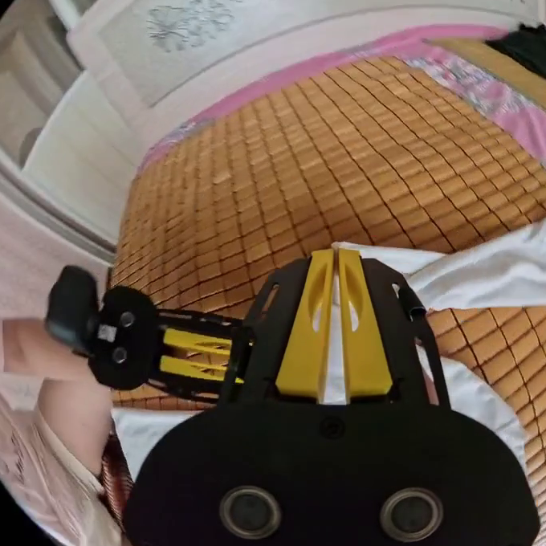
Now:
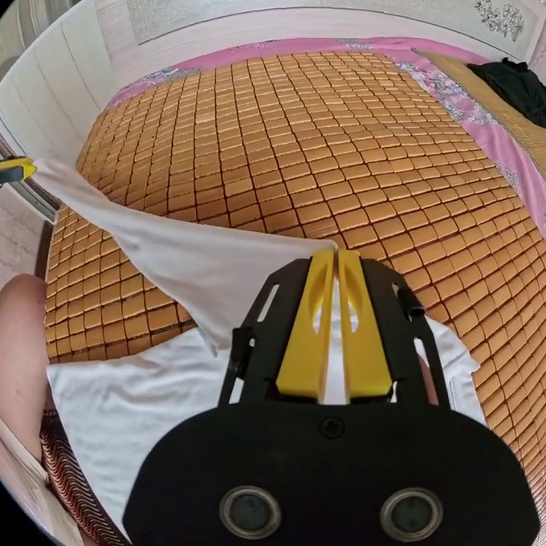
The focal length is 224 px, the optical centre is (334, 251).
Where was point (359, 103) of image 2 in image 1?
[372, 125]
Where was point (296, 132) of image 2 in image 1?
[308, 179]
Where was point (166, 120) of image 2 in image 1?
[189, 183]
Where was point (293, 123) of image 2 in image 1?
[305, 167]
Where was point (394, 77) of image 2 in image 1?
[407, 80]
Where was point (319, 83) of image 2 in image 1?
[327, 110]
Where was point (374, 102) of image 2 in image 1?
[389, 118]
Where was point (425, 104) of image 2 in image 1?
[448, 105]
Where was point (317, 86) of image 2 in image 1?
[325, 115]
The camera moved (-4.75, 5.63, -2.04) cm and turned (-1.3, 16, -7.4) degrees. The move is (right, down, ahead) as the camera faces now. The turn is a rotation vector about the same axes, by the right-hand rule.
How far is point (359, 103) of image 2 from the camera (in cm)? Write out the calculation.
In image 1: (372, 125)
Lens distortion: too large to triangulate
Estimated depth ≈ 34.5 cm
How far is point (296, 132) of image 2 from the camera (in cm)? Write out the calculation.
In image 1: (308, 179)
Lens distortion: too large to triangulate
Estimated depth ≈ 29.3 cm
